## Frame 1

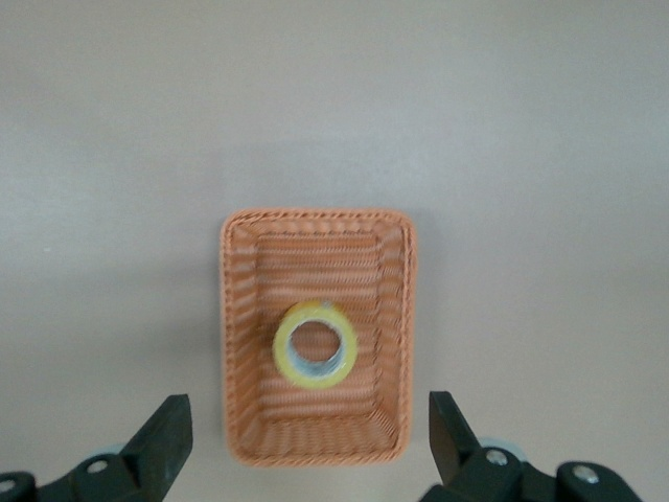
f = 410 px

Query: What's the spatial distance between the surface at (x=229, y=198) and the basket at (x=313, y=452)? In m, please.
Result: 0.356 m
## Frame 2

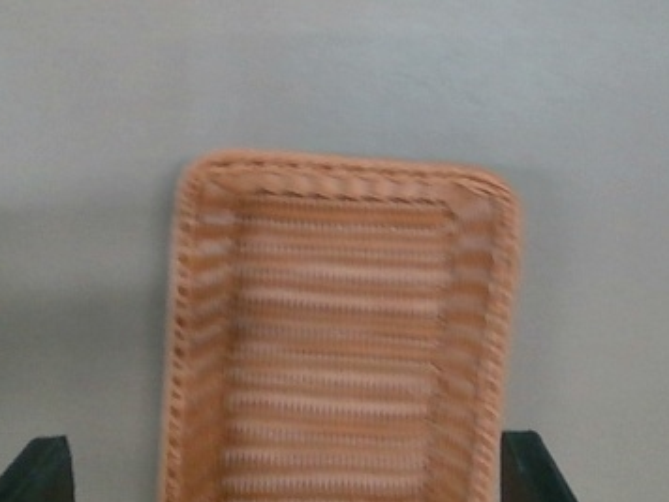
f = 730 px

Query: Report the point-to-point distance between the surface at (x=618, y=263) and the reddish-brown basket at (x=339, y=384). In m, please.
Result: 0.240 m
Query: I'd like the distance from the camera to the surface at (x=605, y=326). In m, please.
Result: 0.583 m
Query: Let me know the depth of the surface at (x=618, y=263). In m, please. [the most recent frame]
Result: 0.574 m
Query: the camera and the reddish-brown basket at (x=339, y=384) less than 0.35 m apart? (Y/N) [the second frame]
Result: N
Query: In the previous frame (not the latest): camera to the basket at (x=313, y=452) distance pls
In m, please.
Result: 0.536 m
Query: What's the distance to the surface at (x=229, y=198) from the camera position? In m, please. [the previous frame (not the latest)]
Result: 0.537 m
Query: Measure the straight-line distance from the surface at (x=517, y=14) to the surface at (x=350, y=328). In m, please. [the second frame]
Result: 0.274 m
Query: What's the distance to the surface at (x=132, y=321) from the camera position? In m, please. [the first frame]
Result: 0.550 m
